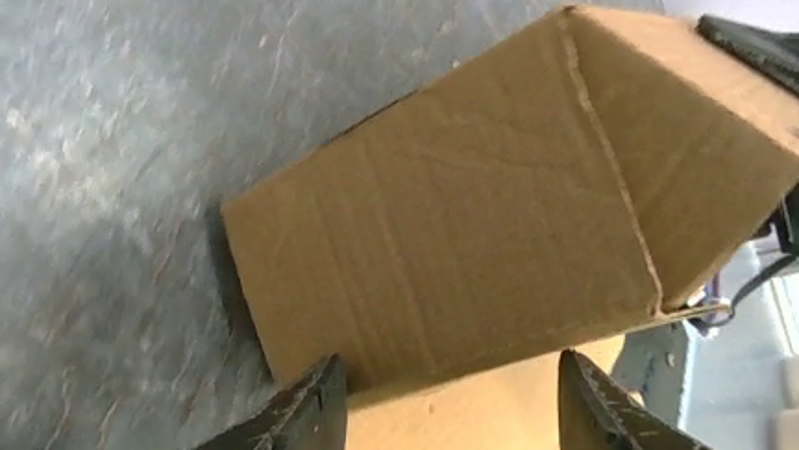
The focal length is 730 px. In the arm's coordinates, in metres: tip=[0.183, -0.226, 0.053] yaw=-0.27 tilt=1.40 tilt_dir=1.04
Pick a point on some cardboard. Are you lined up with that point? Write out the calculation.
Cardboard: pixel (546, 199)
Going straight down, the gripper lands at: (449, 374)
Gap right in the picture ≈ -0.019 m (measured in the arm's xy plane; from this camera angle, the point appears right of the landing spot)
Gap up in the picture ≈ 0.022 m
Picture right, in the arm's axes = (cos(yaw), sin(yaw)) = (cos(-0.27), sin(-0.27)) = (0.964, -0.267)
Picture up, in the arm's axes = (-sin(yaw), cos(yaw)) = (0.267, 0.964)
Move = gap right × picture right + gap up × picture up = -0.019 × (0.964, -0.267) + 0.022 × (0.267, 0.964) = (-0.012, 0.026) m
Goal = tip + move = (0.183, -0.226) + (-0.012, 0.026) = (0.171, -0.200) m
Length of the move = √((-0.012)² + 0.026²) = 0.029 m
Lined up (within 0.02 m)? 0.029 ≥ 0.02, so no
